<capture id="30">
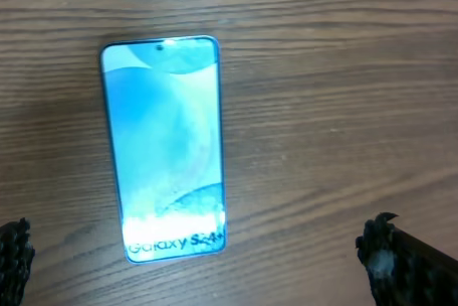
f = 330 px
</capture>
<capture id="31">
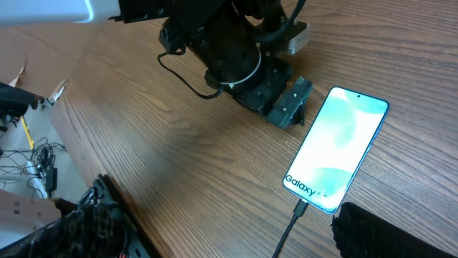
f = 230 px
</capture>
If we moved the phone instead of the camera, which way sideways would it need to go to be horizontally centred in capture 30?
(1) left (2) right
2
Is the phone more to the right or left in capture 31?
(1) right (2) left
1
